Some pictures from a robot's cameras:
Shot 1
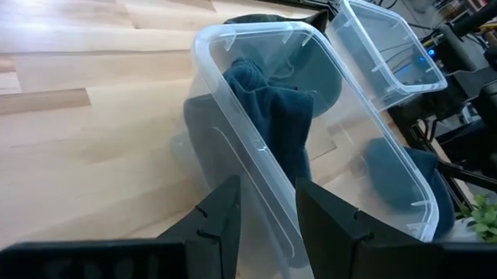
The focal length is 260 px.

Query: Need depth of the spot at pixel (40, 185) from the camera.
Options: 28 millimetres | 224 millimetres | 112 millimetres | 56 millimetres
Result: 224 millimetres
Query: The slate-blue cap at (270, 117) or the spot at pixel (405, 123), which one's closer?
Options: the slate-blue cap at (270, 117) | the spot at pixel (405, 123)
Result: the slate-blue cap at (270, 117)
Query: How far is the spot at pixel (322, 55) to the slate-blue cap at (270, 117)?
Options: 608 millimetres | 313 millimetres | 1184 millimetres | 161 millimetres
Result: 161 millimetres
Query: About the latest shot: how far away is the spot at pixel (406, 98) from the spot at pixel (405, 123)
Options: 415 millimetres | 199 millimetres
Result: 199 millimetres
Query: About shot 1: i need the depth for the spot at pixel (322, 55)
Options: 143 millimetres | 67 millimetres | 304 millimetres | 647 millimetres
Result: 304 millimetres
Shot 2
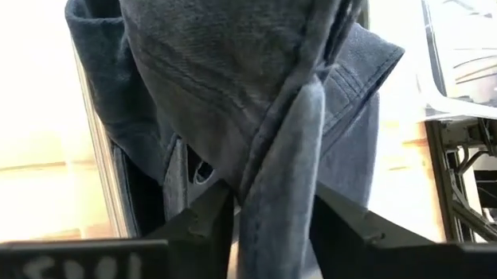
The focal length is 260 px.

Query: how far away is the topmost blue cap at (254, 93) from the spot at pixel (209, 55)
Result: 19 millimetres
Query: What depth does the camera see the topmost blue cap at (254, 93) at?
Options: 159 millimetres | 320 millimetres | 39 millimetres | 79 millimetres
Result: 79 millimetres
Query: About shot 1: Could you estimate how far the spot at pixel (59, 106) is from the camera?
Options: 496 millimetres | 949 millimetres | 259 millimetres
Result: 259 millimetres
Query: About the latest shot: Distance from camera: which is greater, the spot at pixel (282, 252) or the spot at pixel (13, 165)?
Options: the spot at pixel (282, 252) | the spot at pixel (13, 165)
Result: the spot at pixel (13, 165)
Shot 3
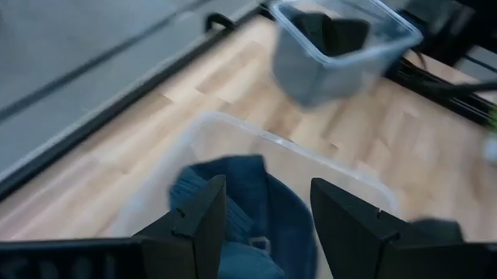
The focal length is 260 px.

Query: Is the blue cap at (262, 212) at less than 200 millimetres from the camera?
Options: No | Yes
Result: No
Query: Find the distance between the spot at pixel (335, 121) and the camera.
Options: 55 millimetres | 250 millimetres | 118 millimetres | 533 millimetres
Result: 533 millimetres
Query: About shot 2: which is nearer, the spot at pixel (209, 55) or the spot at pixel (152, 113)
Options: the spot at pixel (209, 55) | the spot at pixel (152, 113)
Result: the spot at pixel (209, 55)
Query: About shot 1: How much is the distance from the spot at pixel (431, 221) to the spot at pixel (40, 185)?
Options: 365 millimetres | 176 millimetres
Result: 365 millimetres
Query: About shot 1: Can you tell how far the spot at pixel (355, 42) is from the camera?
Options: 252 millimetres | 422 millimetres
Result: 422 millimetres
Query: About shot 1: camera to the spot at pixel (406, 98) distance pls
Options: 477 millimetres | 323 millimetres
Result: 477 millimetres
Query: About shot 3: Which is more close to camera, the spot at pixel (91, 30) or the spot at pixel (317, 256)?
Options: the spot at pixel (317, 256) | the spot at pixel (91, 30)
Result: the spot at pixel (317, 256)
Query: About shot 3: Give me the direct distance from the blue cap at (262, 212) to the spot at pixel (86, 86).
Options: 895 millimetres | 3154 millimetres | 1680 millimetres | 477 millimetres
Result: 1680 millimetres
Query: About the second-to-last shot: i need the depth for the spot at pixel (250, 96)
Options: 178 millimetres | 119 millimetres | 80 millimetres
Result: 80 millimetres
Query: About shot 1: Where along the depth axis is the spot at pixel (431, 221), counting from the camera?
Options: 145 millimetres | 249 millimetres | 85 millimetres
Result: 249 millimetres
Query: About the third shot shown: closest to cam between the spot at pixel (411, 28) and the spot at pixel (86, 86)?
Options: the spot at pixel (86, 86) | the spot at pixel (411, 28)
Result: the spot at pixel (411, 28)
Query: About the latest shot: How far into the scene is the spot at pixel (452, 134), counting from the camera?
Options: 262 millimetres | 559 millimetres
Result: 559 millimetres
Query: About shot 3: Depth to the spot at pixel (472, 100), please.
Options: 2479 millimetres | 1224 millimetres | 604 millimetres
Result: 604 millimetres
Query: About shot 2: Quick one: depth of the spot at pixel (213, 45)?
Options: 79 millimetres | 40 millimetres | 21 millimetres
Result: 79 millimetres
